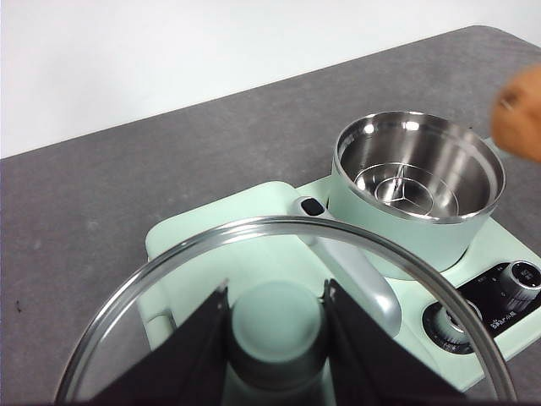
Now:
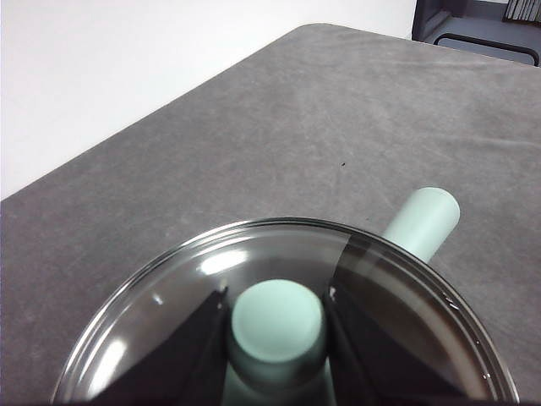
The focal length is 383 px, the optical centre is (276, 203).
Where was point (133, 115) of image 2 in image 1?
[333, 59]
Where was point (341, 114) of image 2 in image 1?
[481, 96]
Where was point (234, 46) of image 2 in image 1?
[416, 28]
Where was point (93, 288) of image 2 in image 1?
[299, 145]
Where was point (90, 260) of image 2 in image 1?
[298, 132]
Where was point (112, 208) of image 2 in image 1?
[313, 110]
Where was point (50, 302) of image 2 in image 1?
[276, 144]
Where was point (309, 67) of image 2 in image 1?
[470, 58]
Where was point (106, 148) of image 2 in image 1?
[312, 76]
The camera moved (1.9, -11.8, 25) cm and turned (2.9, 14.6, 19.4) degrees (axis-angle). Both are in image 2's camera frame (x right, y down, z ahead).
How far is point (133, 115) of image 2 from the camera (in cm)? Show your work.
Match in image 1: (333, 59)
Lens distortion: small
Corrected for the turn = (333, 59) rotated by (-2.9, -14.6, -19.4) degrees = (189, 85)
Parallax in x = 189 - 133 = 56 px
Pixels from centre = 189 - 276 = -87 px
Depth = (focal length * move right - pixels from centre * move ahead) / parallax = (383 * 1.9 - (-87) * 25) / 56 = (727.7 - (-2175)) / 56 = 2902.7 / 56 = 51.8 cm
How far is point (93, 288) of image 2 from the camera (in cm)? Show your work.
Match in image 1: (299, 145)
Lens distortion: small
Corrected for the turn = (299, 145) rotated by (-2.9, -14.6, -19.4) degrees = (185, 176)
Parallax in y = 176 - 288 = -112 px
Pixels from centre = 176 - 203 = -27 px
Depth = (focal length * move down - pixels from centre * move ahead) / parallax = (383 * (-11.8) - (-27) * 25) / (-112) = (-4519.4 - (-675)) / (-112) = -3844.4 / (-112) = 34.3 cm
